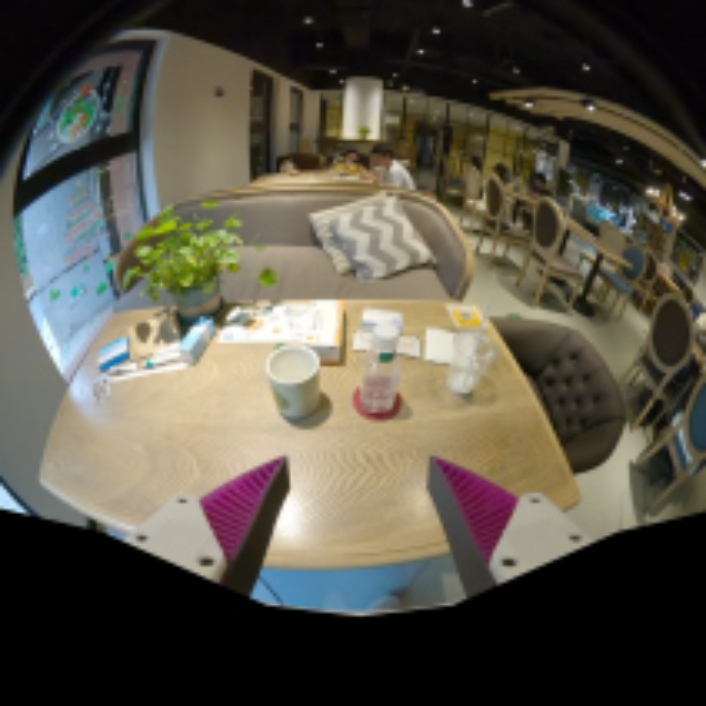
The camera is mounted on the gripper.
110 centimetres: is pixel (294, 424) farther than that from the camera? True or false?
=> False.
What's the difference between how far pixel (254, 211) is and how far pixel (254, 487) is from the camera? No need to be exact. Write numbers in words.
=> One hundred twenty-nine centimetres.
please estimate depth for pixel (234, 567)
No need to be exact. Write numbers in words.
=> Seven centimetres.
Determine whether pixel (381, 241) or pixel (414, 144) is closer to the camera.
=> Pixel (381, 241).
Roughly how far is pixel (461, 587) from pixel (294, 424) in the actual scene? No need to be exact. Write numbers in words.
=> Ninety-nine centimetres.
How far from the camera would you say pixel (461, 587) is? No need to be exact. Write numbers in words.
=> Seventy-eight centimetres.
